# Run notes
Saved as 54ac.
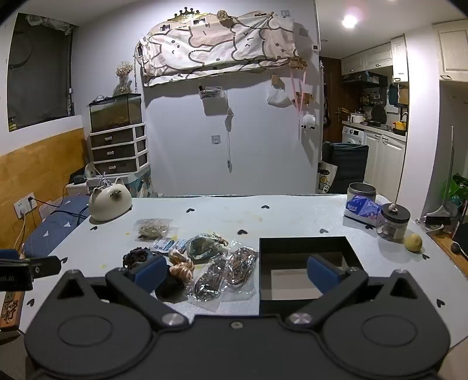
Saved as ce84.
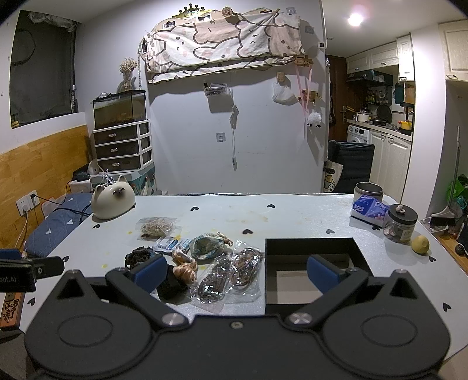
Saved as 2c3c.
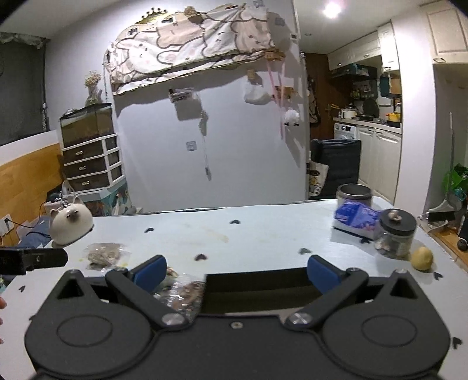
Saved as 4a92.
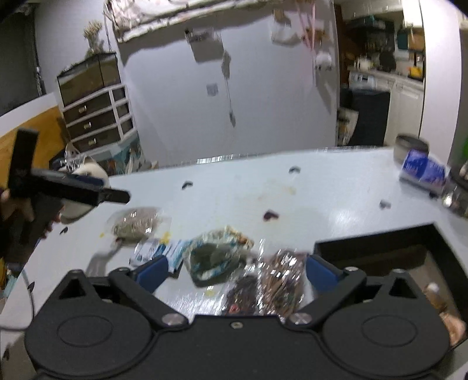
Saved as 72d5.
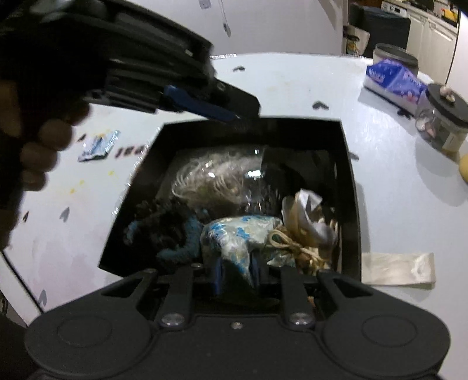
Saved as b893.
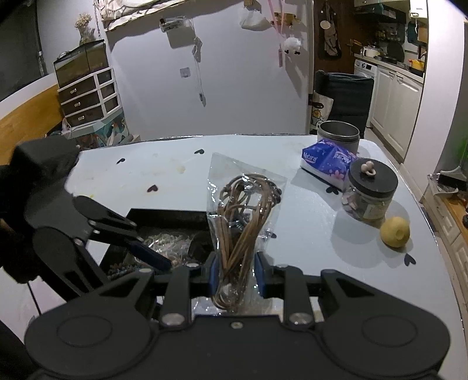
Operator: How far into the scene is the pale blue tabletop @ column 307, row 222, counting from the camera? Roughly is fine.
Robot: 37 cm from the camera.
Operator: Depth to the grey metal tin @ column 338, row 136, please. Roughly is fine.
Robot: Roughly 47 cm.
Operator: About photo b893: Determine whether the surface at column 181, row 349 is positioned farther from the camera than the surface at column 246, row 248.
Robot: no
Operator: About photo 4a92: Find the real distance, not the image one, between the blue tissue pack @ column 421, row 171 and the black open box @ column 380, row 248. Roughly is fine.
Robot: Roughly 29 cm in a straight line.
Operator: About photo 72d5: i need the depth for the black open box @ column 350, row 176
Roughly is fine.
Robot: Approximately 16 cm.
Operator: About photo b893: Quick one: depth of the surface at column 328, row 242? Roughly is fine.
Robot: 33 cm or so.
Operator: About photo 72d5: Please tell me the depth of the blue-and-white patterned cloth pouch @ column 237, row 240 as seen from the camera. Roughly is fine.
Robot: 14 cm from the camera.
